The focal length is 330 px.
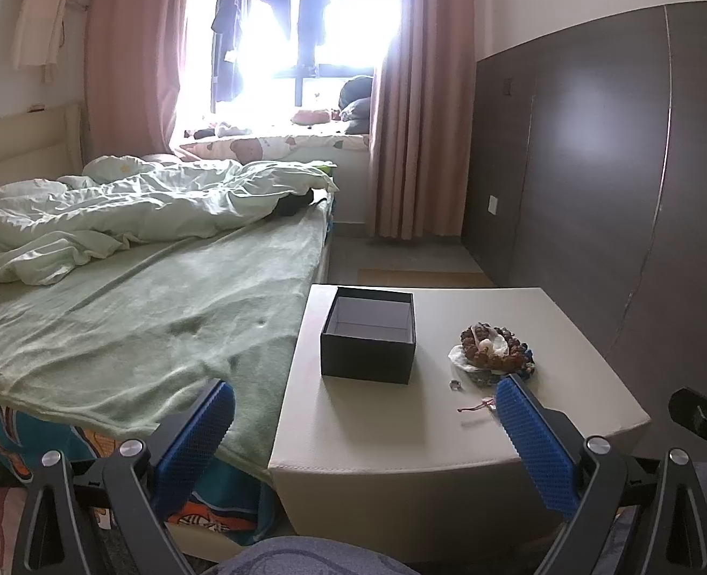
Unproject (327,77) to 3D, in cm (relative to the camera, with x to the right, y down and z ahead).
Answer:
(-23.5, -176.4, 237.7)

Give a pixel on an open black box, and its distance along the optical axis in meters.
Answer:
(367,333), 0.381 meters

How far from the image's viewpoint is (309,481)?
10.57 inches

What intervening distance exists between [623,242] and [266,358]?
0.91 metres

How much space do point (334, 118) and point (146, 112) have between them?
1452 mm

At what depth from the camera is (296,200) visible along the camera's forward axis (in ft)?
3.31

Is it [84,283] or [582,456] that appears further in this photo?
[84,283]

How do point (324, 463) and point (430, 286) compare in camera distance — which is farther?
point (430, 286)

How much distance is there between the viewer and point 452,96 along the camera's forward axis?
5.227 feet

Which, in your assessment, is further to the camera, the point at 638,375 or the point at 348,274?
the point at 348,274

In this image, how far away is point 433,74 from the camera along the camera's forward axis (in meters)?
1.52

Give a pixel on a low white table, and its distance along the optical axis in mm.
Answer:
(381, 431), 310 mm

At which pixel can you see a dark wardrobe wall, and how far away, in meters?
[635, 173], 0.596 meters

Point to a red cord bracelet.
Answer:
[485, 404]

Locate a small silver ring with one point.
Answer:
(454, 384)

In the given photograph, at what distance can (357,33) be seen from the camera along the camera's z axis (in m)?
2.06

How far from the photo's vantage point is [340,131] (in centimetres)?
197.4

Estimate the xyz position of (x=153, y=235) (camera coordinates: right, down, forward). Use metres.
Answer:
(-0.545, -0.138, 0.775)

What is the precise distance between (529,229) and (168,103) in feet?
6.86

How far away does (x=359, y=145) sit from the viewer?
184.9 centimetres

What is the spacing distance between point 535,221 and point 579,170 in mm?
341

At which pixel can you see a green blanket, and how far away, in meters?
(113, 323), 0.439 meters

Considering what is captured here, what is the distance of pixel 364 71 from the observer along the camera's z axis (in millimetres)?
2335
